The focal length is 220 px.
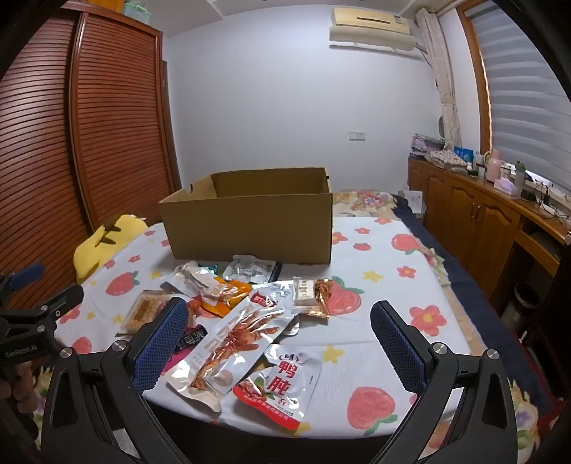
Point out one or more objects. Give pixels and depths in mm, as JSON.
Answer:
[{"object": "white duck-gizzard pouch", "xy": [282, 384], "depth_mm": 169}, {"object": "chicken-foot packet", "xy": [232, 343], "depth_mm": 210}]

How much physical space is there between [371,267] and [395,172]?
7.033ft

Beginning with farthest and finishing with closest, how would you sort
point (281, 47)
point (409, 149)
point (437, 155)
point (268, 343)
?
point (409, 149), point (281, 47), point (437, 155), point (268, 343)

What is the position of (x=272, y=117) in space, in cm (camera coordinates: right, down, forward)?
(-7.8, -115.7, 193.5)

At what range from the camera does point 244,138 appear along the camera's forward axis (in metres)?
2.056

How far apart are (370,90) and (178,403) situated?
242.5cm

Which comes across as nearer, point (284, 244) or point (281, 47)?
point (284, 244)

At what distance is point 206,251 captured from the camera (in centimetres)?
38.6

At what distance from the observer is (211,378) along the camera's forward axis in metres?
0.173

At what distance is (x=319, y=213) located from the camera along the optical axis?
1.044 feet

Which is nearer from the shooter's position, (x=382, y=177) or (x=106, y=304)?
(x=106, y=304)

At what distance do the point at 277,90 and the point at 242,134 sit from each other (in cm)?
57.7

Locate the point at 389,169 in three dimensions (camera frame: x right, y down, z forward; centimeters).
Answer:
(115.7, -70.0, 203.7)

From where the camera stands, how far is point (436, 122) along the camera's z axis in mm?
1684

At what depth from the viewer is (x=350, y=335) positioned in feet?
0.745

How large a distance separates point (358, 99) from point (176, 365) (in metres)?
2.320

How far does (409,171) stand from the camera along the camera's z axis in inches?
76.63

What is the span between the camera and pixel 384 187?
213.5 centimetres
